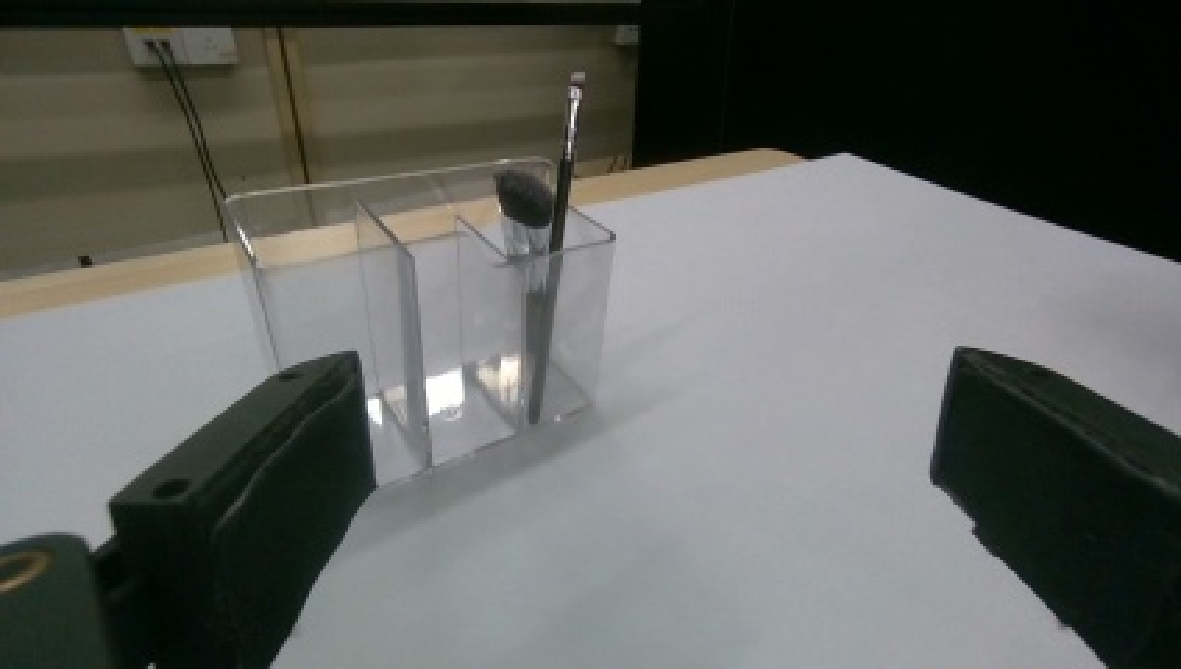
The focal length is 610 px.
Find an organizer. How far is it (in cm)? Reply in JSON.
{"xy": [396, 282], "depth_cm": 18.9}
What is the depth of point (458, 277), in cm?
20.1
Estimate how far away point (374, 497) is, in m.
0.228
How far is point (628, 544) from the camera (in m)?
0.220
